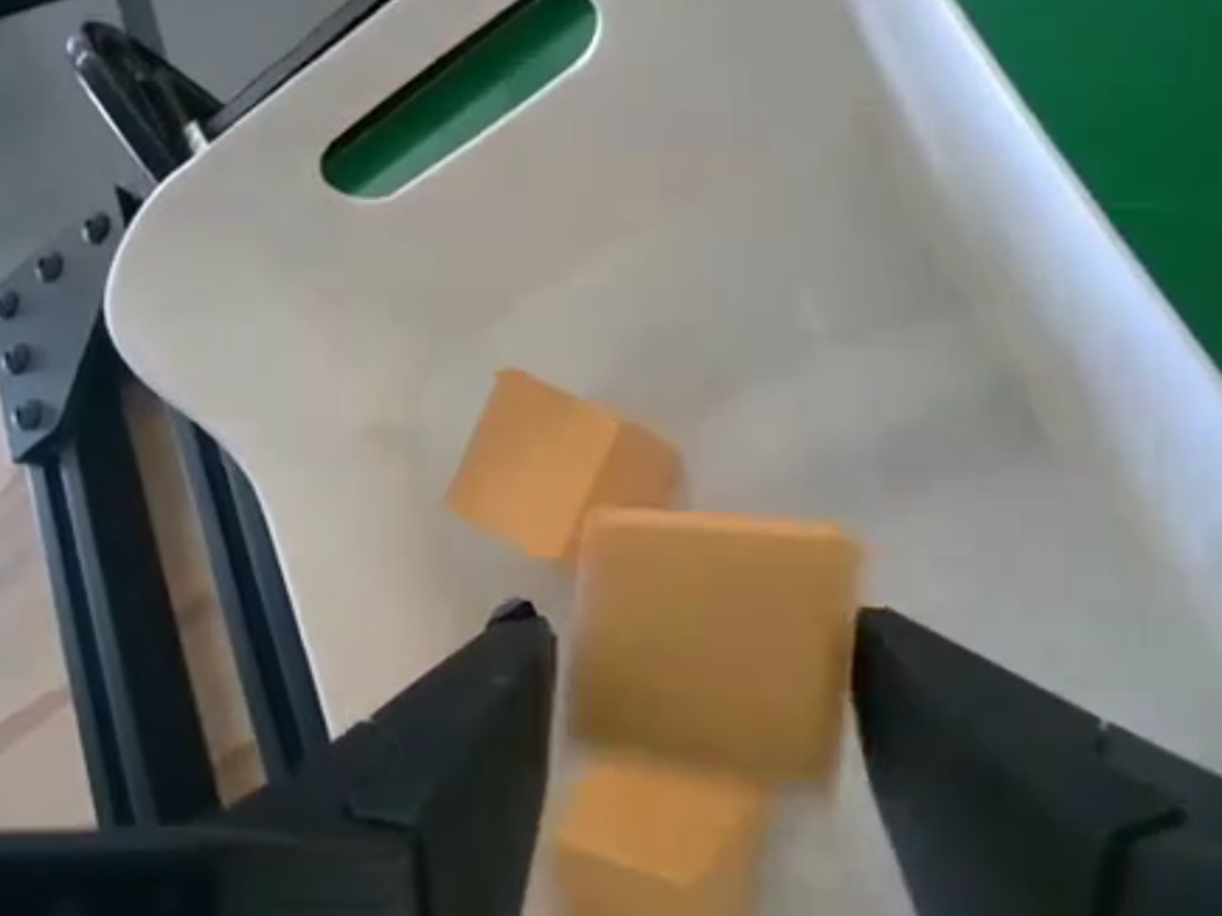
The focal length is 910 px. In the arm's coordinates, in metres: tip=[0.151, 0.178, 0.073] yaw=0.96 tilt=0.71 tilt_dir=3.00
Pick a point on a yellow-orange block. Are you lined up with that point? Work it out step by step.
Yellow-orange block: at (712, 639)
Spot straight below the gripper: (707, 644)
Offset right in the image ≈ 0.001 m
Offset up in the image ≈ 0.000 m
Image right, in the arm's axes = (cos(yaw), sin(yaw)) = (cos(0.96), sin(0.96)) = (0.574, 0.819)
Image up, in the arm's axes = (-sin(yaw), cos(yaw)) = (-0.819, 0.574)
Move = offset right × image right + offset up × image up = 0.001 × (0.574, 0.819) + 0.000 × (-0.819, 0.574) = (0.001, 0.001) m
Goal = tip + move = (0.151, 0.178) + (0.001, 0.001) = (0.152, 0.179) m
Length of the move = √(0.001² + 0.001²) = 0.001 m
Lined up (within 0.02 m)? 0.001 < 0.02, so yes
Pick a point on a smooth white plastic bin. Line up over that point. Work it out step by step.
Smooth white plastic bin: at (1066, 453)
Spot straight below the gripper: (707, 644)
Offset right in the image ≈ 0.048 m
Offset up in the image ≈ 0.040 m
Image right, in the arm's axes = (cos(yaw), sin(yaw)) = (cos(0.96), sin(0.96)) = (0.574, 0.819)
Image up, in the arm's axes = (-sin(yaw), cos(yaw)) = (-0.819, 0.574)
Move = offset right × image right + offset up × image up = 0.048 × (0.574, 0.819) + 0.040 × (-0.819, 0.574) = (-0.005, 0.062) m
Goal = tip + move = (0.151, 0.178) + (-0.005, 0.062) = (0.146, 0.240) m
Length of the move = √((-0.005)² + 0.062²) = 0.062 m
Lined up before the move (within 0.02 m)? 0.062 ≥ 0.02, so no
